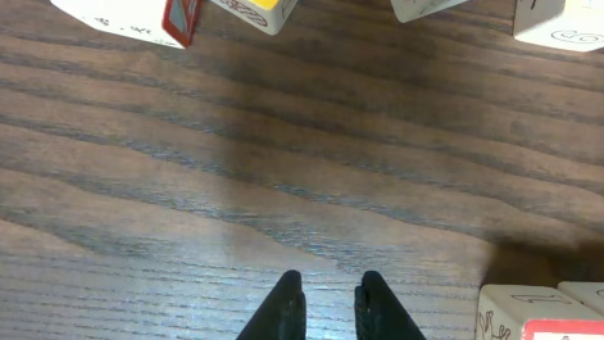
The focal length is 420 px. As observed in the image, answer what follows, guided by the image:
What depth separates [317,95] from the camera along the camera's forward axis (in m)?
0.144

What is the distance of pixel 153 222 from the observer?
14.6 centimetres

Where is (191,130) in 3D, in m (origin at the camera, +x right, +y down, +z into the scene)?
(-0.037, -0.014, 0.143)

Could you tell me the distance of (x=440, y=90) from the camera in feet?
0.474

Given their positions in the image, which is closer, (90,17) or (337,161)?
(90,17)

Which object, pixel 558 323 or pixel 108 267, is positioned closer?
pixel 558 323

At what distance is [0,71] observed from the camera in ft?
0.461

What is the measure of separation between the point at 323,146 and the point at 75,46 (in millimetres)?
89

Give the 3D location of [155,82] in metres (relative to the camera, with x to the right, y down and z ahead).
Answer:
(-0.049, -0.029, 0.142)

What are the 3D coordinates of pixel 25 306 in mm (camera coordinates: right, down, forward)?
(-92, 45, 147)

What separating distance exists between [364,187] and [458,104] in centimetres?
4.5

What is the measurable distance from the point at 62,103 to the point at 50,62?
14 mm

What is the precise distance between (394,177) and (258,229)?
0.167 feet

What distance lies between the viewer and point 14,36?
14.0 cm

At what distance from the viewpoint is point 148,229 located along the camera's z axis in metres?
0.146

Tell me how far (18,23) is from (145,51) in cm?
4.2

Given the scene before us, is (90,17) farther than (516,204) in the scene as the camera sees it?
No

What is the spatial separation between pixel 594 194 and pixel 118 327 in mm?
177

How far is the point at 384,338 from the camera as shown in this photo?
0.068 m

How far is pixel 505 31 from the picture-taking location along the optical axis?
143 millimetres

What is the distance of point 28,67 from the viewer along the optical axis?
141 millimetres
